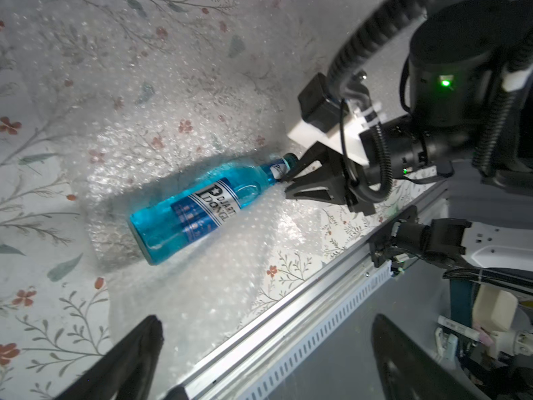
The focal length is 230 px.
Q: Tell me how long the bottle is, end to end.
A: About 19.3 centimetres.
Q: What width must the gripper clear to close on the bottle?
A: About 5.1 centimetres.
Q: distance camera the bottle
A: About 21.1 centimetres.
